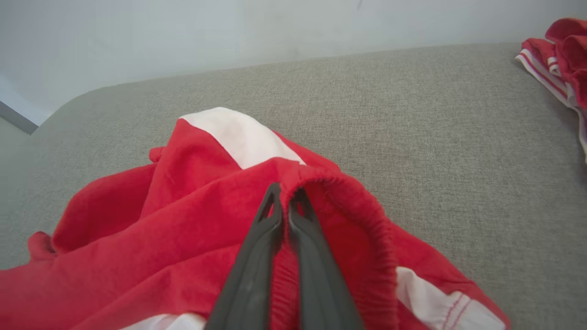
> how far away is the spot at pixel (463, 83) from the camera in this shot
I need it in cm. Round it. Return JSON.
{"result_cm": 18}
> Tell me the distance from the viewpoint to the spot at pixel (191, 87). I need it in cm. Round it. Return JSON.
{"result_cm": 24}
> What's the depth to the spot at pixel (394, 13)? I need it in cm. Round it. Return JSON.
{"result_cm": 32}
